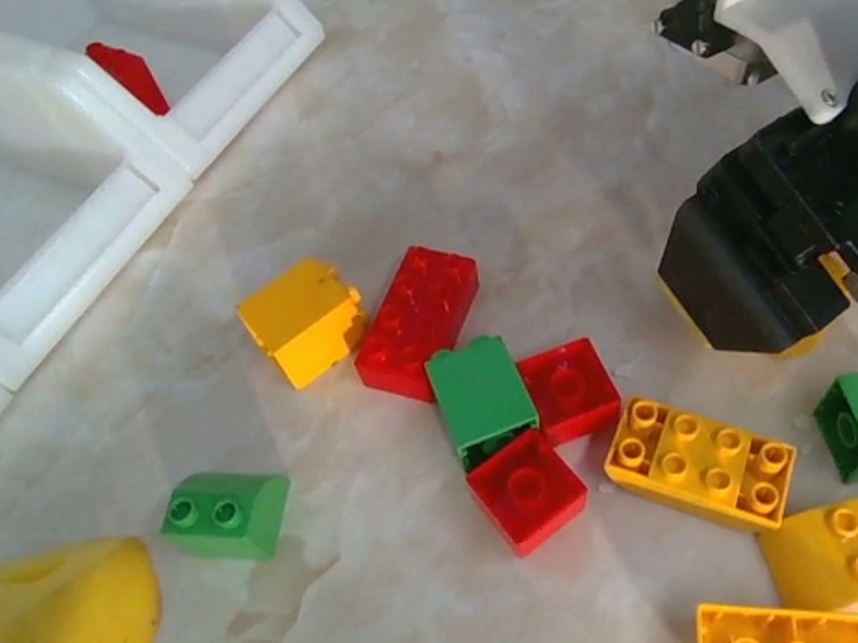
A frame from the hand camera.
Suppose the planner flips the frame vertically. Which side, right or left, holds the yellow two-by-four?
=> right
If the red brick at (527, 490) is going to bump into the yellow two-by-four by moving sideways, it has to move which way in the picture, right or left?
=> right
